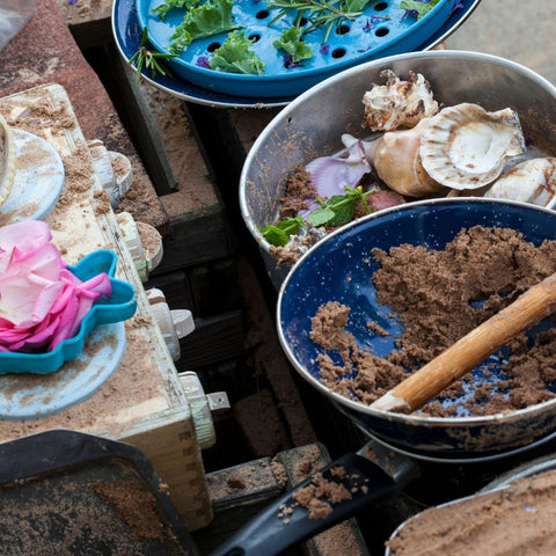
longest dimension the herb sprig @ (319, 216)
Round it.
about 0.1 m

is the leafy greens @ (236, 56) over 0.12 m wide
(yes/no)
no

